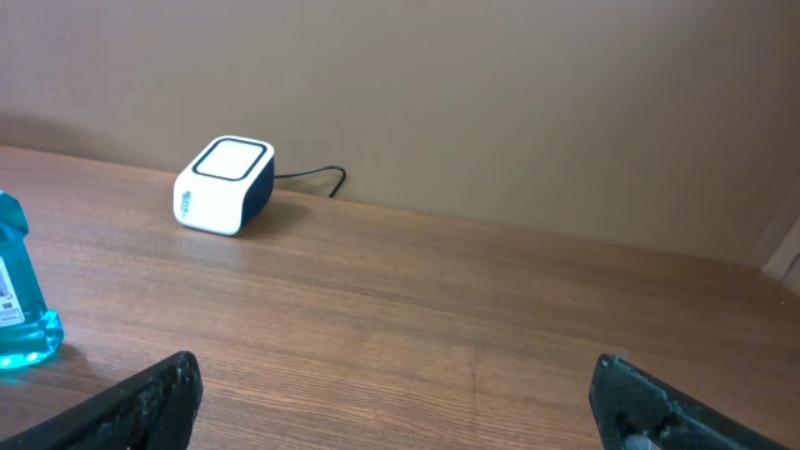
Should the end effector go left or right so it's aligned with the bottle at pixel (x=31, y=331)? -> left
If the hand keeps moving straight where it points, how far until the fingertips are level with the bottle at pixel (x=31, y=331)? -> About 0.154 metres.
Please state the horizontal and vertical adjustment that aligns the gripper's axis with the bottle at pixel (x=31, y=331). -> 0.260 metres to the left; 0.117 metres down.
